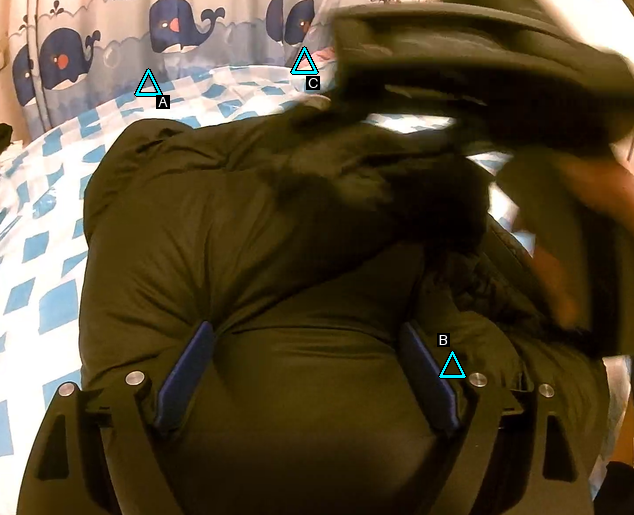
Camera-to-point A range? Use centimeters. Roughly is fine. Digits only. 65
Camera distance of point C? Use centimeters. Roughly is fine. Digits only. 92
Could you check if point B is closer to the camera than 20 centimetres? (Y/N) Y
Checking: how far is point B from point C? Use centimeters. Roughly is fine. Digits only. 121
